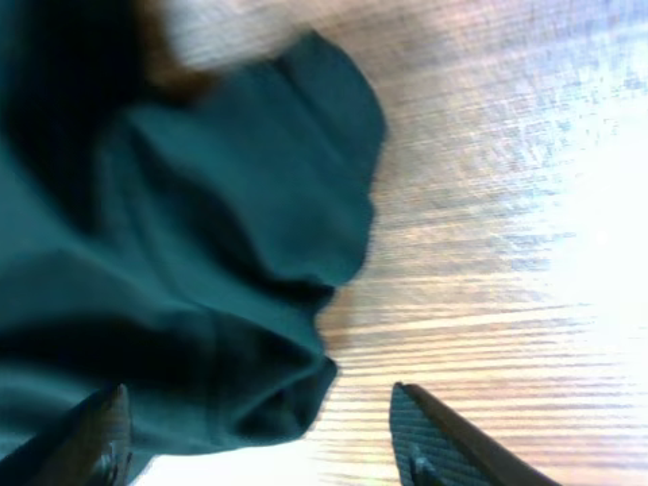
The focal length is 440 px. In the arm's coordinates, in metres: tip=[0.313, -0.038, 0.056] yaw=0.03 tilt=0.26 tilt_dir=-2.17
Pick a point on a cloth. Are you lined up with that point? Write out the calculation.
Cloth: at (104, 236)
Where the gripper would land: (299, 238)
Gap right in the image ≈ -0.067 m
Gap up in the image ≈ -0.005 m
Image right, in the arm's axes = (cos(yaw), sin(yaw)) = (cos(0.03), sin(0.03)) = (1.000, 0.030)
Image up, in the arm's axes = (-sin(yaw), cos(yaw)) = (-0.030, 1.000)
Move = gap right × image right + gap up × image up = -0.067 × (1.000, 0.030) + (-0.005) × (-0.030, 1.000) = (-0.067, -0.007) m
Goal = tip + move = (0.313, -0.038) + (-0.067, -0.007) = (0.246, -0.045) m
Distance to move = √((-0.067)² + (-0.007)²) = 0.067 m
Lined up (within 0.02 m)? 0.067 ≥ 0.02, so no
